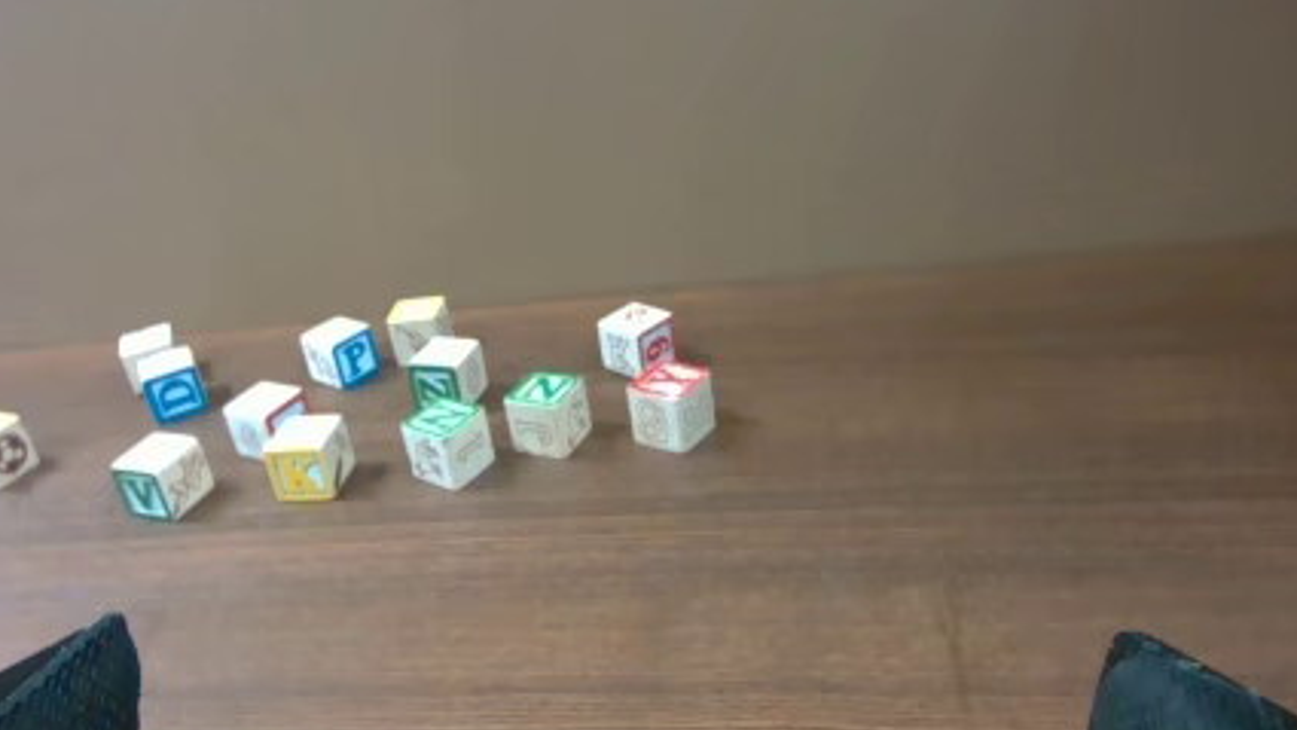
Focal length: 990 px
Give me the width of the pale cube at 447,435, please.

40 millimetres

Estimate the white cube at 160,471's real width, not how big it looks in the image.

42 millimetres

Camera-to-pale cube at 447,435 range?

458 millimetres

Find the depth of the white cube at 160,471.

465 millimetres

